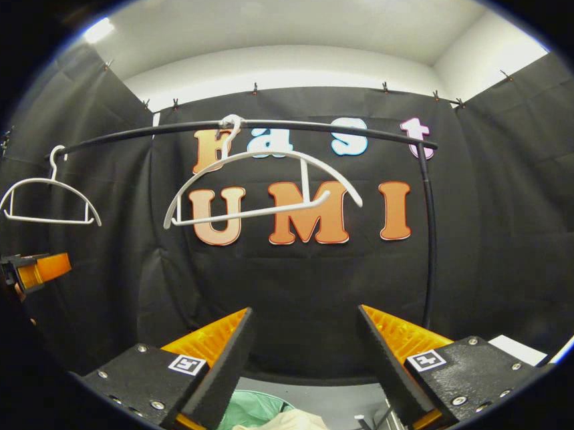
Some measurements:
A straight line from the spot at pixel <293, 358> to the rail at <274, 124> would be 126 cm long.
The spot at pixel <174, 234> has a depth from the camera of 110 cm.
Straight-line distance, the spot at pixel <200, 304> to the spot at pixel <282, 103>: 144 cm.
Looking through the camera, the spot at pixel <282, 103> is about 113 cm away.
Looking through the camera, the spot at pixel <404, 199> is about 94 cm away.
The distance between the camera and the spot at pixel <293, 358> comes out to 96 cm.
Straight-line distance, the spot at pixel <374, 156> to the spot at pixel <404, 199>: 29 cm.
